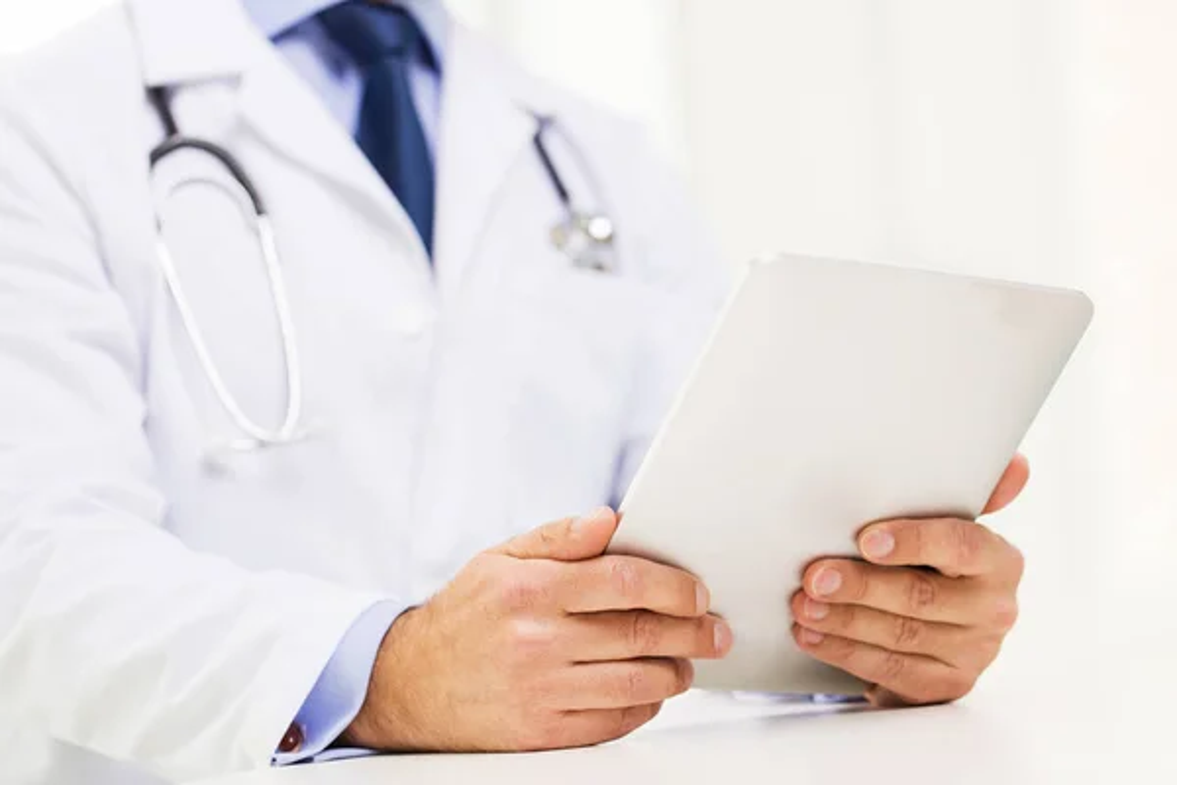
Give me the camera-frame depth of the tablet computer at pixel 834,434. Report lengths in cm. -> 111.6 cm
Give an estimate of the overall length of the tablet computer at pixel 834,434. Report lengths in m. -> 0.215 m
